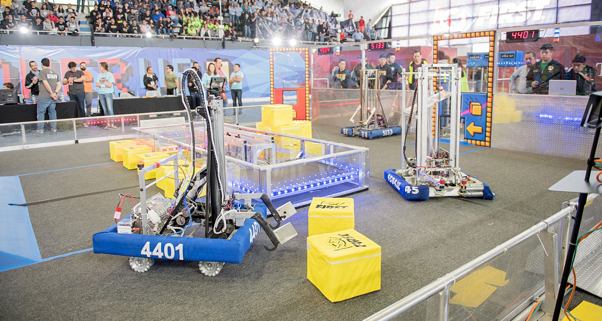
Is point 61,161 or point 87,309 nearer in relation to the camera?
point 87,309

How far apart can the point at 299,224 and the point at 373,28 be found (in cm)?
2402

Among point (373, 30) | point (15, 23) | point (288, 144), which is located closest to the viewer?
point (288, 144)

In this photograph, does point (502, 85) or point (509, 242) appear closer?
point (509, 242)

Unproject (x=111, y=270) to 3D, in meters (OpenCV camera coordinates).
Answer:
(-1.70, 0.98, 3.89)

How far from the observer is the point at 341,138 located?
10688 millimetres

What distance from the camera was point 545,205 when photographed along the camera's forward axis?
210 inches

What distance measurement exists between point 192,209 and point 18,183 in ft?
14.2

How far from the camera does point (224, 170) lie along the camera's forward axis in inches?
165

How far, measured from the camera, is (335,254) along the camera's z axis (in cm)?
323

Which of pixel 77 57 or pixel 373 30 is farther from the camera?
pixel 373 30

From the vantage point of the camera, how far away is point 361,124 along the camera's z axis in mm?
10883

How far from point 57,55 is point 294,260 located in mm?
13455

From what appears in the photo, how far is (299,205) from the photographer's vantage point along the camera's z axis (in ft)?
18.3

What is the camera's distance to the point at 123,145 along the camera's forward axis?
27.9 feet

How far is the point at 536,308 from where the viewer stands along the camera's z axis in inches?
116

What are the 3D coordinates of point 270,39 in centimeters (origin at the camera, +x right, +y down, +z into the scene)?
(-133, -525, 1877)

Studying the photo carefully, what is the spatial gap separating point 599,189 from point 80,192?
6400 mm

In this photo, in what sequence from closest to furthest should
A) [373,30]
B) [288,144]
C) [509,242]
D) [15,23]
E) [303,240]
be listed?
[509,242]
[303,240]
[288,144]
[15,23]
[373,30]

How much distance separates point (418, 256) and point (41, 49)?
46.7 feet

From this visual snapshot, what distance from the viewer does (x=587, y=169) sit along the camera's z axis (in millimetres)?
1732

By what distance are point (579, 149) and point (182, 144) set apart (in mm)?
6998

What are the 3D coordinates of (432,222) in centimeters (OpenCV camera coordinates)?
(149, 70, 492)
